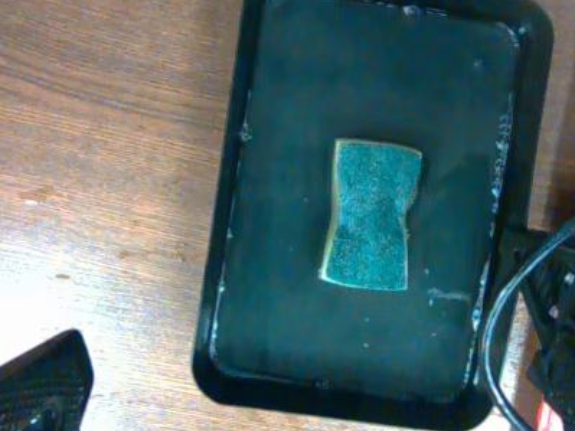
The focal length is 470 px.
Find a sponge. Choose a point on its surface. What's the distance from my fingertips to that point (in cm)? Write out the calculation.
Where the fingertips would meet: at (319, 354), depth ≈ 9.5 cm
Sponge: at (375, 166), depth ≈ 30.8 cm
Ahead = object depth - fingertip depth = 30.8 - 9.5 = 21.3 cm
Right of the fingertips ≈ 3.5 cm
Down from the fingertips ≈ -4.8 cm
Straight-line distance = √(ahead² + right² + down²) = √(21.3² + 3.5² + (-4.8)²) = 22.1 cm
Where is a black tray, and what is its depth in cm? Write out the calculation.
Location: (385, 58)
Edges: (219, 174), (527, 219)
Size in pixels = √((527 - 219)² + (219 - 174)²) = 311 px
Physical size ≈ 20.8 cm
Depth = focal length × physical size / size in pixels = 470 × 20.8 / 311 = 31.4 cm
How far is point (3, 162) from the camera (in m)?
0.311
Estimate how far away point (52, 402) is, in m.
0.083
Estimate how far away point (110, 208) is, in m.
0.315
